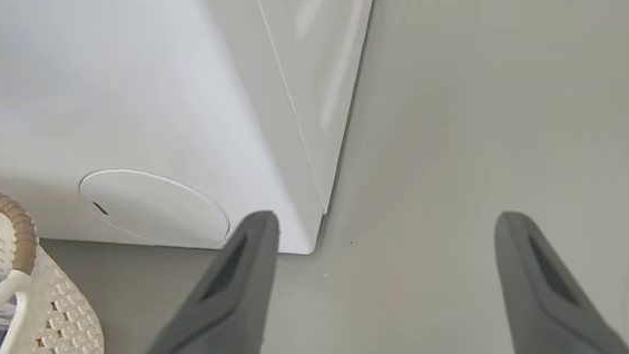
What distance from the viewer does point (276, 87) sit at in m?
0.328

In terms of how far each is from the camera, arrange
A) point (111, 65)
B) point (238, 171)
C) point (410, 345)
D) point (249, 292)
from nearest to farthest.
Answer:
1. point (249, 292)
2. point (111, 65)
3. point (238, 171)
4. point (410, 345)

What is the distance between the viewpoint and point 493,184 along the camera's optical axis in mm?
456

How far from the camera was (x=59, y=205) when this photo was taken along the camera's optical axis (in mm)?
437

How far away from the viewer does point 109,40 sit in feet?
0.882

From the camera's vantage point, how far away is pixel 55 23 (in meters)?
0.267

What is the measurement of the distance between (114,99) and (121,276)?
21.7 centimetres

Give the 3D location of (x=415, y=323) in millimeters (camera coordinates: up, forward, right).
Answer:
(-106, 404, 74)

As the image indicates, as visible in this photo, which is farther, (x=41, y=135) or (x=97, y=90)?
(x=41, y=135)

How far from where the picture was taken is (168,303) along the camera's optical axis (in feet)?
1.484

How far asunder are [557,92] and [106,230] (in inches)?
16.31

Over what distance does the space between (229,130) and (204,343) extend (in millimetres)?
244

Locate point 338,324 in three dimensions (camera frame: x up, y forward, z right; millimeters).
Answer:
(-109, 417, 19)

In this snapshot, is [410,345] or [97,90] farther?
[410,345]

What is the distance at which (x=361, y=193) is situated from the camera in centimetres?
47.9

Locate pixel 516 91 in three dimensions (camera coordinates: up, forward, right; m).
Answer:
(0.081, 0.510, 0.193)

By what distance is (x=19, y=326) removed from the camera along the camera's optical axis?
327 millimetres

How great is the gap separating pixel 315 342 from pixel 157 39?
9.84 inches

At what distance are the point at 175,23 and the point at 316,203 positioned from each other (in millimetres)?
207

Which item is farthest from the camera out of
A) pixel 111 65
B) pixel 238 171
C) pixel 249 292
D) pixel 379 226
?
pixel 379 226

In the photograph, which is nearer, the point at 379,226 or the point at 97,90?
the point at 97,90

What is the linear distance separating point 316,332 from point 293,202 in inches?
4.25

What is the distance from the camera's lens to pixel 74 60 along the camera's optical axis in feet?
0.944
